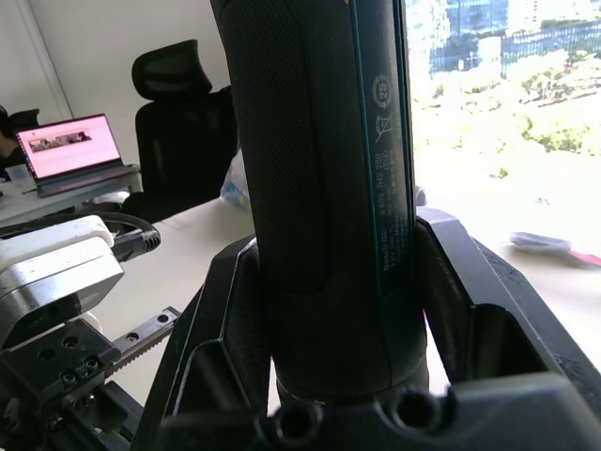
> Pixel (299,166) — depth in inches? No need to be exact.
3
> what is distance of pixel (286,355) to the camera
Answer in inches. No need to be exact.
3
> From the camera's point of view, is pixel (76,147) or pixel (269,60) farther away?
pixel (76,147)
